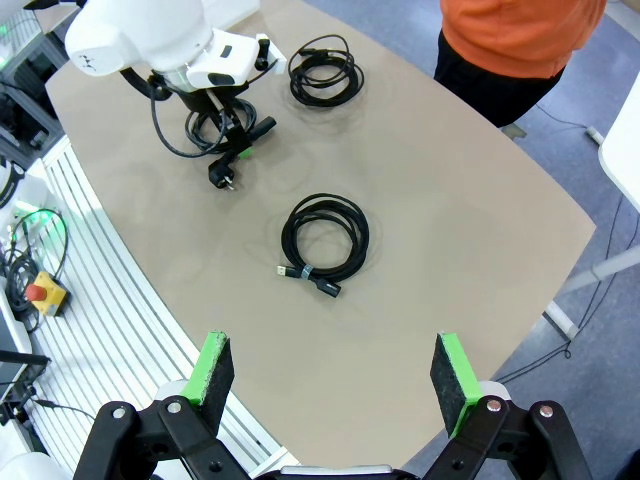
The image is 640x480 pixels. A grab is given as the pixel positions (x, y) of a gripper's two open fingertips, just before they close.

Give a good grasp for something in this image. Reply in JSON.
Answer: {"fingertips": [[341, 239], [374, 230]]}

